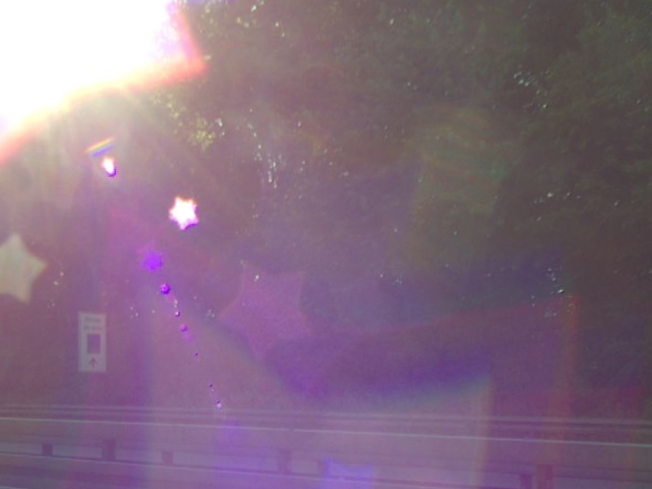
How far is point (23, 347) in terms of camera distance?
34726 millimetres

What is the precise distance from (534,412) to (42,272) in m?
18.1

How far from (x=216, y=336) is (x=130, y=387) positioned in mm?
3712

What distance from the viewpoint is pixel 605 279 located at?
23393mm

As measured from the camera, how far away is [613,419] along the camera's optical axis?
64.4 feet

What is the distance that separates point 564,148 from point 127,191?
1392cm

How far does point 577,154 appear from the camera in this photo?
2410 cm

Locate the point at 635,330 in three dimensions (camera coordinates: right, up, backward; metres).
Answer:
(7.04, -2.02, -23.40)

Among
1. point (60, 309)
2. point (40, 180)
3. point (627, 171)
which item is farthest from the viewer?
point (60, 309)

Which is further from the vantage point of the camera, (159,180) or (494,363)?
(159,180)

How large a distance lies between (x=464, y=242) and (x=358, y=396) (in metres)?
4.79

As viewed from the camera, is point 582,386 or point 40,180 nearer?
point 582,386

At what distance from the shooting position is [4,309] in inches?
1326

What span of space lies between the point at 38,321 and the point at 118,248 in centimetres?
382

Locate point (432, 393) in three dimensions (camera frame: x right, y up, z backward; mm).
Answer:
(2622, -3681, -24604)

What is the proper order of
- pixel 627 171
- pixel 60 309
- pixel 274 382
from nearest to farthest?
pixel 627 171, pixel 274 382, pixel 60 309

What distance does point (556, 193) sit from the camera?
23.9 metres

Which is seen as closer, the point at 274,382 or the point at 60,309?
the point at 274,382

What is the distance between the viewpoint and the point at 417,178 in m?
24.8

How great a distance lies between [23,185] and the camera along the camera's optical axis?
1264 inches

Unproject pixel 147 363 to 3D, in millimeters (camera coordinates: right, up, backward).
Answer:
(-5792, -3709, -30542)

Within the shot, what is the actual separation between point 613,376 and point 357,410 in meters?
6.03

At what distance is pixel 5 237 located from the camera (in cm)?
3420
